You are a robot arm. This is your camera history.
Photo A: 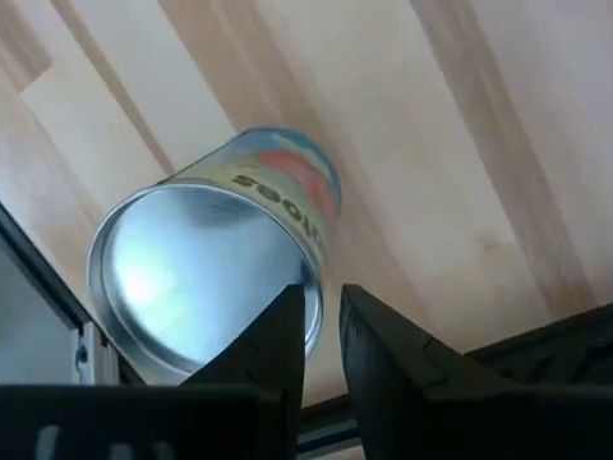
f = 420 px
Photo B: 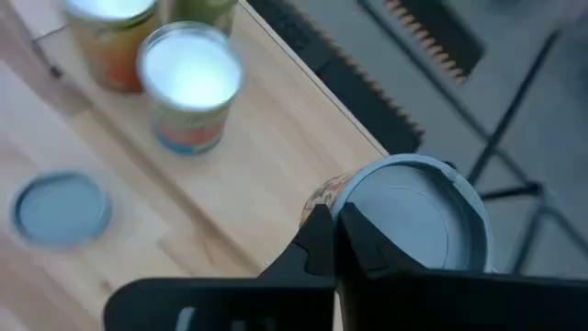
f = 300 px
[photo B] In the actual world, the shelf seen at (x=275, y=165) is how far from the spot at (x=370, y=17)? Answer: Straight-line distance, the shelf seen at (x=275, y=165) to the spot at (x=370, y=17): 1446 mm.
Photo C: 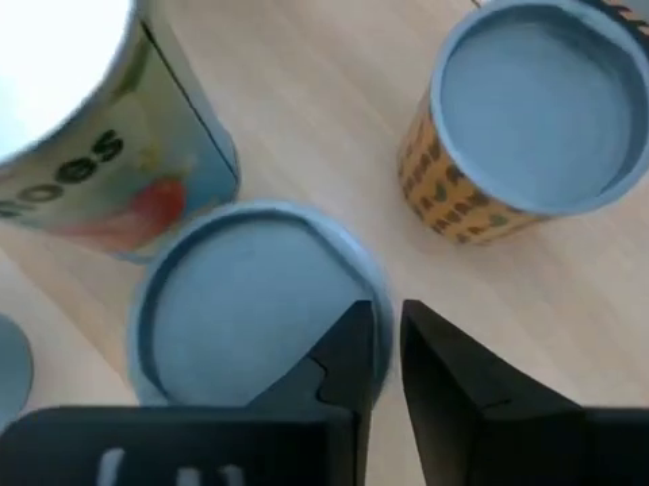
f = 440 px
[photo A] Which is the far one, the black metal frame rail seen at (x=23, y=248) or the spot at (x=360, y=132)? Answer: Checking the black metal frame rail seen at (x=23, y=248) against the spot at (x=360, y=132), the farther from the camera turns out to be the black metal frame rail seen at (x=23, y=248).
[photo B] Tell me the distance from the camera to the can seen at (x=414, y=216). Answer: The z-distance from the camera to the can seen at (x=414, y=216) is 122 mm.
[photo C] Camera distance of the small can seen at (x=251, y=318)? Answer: The small can seen at (x=251, y=318) has a depth from the camera of 112 mm.
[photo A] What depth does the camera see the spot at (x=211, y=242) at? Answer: From where the picture was taken, the spot at (x=211, y=242) is about 118 mm away.
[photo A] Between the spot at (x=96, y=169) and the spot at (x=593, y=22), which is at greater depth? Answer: Of the spot at (x=96, y=169) and the spot at (x=593, y=22), the one farther from the camera is the spot at (x=96, y=169).
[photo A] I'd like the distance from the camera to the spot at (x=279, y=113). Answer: The spot at (x=279, y=113) lies at roughly 190 mm from the camera.
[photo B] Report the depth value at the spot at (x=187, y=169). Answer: From the look of it, the spot at (x=187, y=169) is 279 mm from the camera.
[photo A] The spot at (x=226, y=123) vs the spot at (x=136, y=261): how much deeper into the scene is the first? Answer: Depth-wise, the spot at (x=226, y=123) exceeds the spot at (x=136, y=261) by 73 mm.
